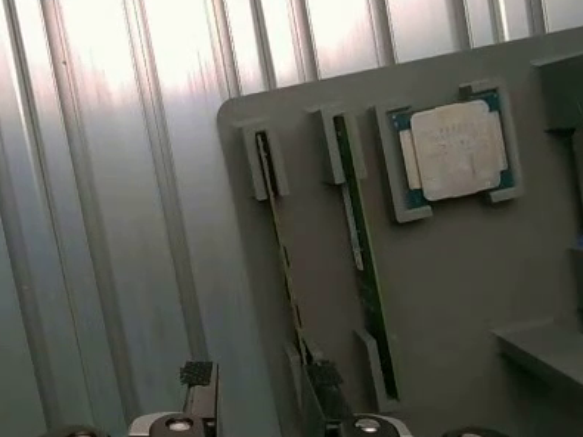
<question>pixel column 30, row 58 further from lens than pixel column 567, row 288</question>
<answer>No.</answer>
<question>Depth of pixel column 309, row 45 from the viewer?</question>
<answer>290 mm.</answer>
<question>i need the depth for pixel column 483, row 127</question>
<answer>286 mm.</answer>
<question>Does pixel column 295, row 166 lie beyond 500 mm of the camera?</question>
<answer>No.</answer>
